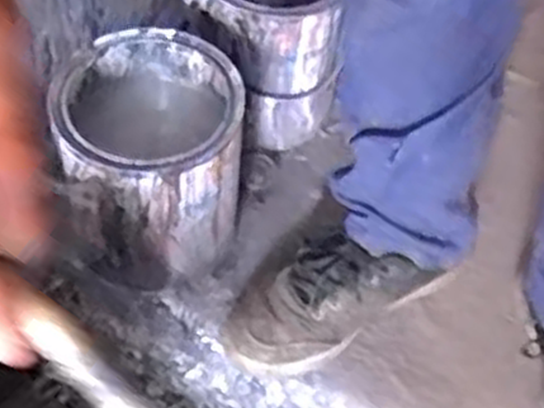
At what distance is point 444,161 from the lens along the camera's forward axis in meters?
0.790

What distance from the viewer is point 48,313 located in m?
0.247

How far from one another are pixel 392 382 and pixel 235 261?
0.199 meters

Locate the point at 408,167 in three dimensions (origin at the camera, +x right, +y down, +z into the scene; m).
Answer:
(0.117, -0.031, 0.791)

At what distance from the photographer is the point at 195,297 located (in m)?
0.926

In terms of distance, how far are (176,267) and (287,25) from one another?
0.256 meters

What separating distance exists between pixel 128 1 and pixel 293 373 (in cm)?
47.3

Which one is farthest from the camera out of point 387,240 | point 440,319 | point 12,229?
point 440,319

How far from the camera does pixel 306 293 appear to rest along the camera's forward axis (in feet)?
2.860

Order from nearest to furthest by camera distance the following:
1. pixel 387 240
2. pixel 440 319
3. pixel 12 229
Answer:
pixel 12 229, pixel 387 240, pixel 440 319

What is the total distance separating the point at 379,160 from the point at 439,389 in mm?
250

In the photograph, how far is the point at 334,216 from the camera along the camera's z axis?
1.016 metres

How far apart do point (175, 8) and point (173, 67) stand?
0.929 feet

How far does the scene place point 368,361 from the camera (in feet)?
2.956

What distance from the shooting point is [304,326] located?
0.861 meters

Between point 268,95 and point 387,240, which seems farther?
point 268,95

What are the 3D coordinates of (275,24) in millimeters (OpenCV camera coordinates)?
(4, -174, 892)

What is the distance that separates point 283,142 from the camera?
1047 millimetres

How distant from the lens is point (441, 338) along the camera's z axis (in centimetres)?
93.0

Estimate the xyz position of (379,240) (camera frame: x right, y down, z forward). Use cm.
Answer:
(9.8, 3.3, 85.1)

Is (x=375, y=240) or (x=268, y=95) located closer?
(x=375, y=240)

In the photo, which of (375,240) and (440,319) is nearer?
(375,240)

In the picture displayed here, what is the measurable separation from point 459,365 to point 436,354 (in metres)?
0.024
